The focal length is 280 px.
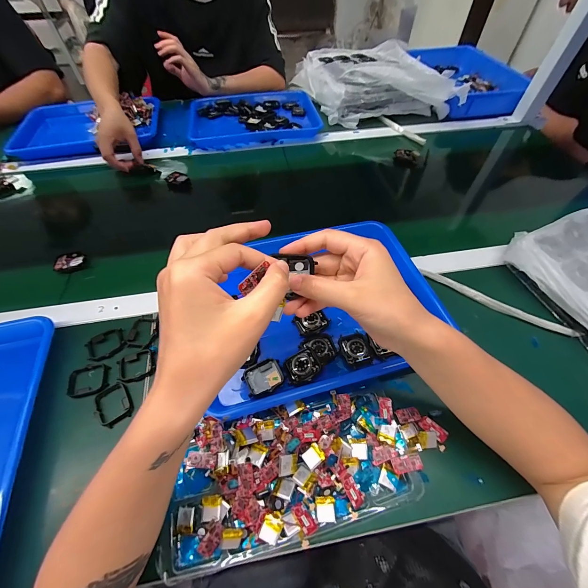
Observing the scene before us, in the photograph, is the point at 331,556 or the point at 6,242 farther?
the point at 6,242

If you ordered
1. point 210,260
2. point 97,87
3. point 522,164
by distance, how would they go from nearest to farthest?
point 210,260
point 97,87
point 522,164

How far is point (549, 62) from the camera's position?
616 mm

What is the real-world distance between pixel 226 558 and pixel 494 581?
1.833ft

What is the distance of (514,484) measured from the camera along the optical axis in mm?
287

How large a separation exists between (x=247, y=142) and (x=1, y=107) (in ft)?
2.187

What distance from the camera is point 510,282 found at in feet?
1.479

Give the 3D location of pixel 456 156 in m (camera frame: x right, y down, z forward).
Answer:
(0.561, -0.474, 0.980)

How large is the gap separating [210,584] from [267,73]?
1.136 meters

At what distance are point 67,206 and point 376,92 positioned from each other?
1.193 metres

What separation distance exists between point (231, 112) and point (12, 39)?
653mm

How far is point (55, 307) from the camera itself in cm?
40.7

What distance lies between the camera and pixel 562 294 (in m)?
0.381

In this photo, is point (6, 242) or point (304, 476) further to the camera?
point (6, 242)

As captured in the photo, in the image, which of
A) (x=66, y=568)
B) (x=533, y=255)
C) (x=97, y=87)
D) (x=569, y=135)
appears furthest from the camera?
(x=569, y=135)

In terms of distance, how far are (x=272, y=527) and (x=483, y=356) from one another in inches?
9.77

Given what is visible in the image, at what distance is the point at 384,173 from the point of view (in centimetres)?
183.3

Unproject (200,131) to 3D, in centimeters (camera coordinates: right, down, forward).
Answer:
(-23.8, -41.1, 72.1)

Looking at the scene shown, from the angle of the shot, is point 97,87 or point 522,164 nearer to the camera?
point 97,87

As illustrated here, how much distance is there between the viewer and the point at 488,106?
69.8cm

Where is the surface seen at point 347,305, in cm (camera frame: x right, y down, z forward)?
(4.1, 0.9, 21.9)

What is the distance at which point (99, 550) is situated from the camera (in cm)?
20.4

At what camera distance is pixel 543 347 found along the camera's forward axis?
0.380 m
